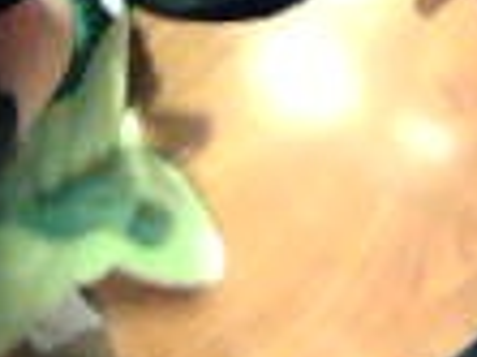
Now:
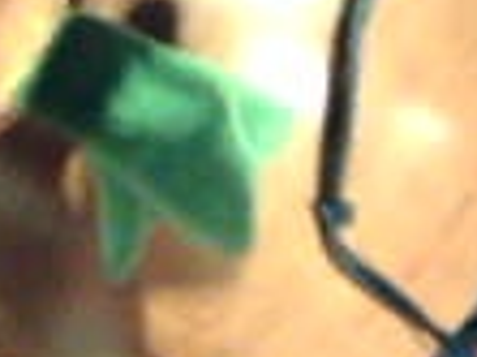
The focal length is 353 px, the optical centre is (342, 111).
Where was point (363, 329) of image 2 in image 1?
out of view
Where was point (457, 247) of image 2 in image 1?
out of view
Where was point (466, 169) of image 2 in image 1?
out of view
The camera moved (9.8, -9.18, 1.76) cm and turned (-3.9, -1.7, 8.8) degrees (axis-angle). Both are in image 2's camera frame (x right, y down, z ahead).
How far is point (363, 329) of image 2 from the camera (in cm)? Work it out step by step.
Same point in image 1: out of view, so can't triangulate
Estimated depth ≈ 12.9 cm
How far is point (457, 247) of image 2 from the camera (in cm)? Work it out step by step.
Same point in image 1: out of view, so can't triangulate
Estimated depth ≈ 14.1 cm
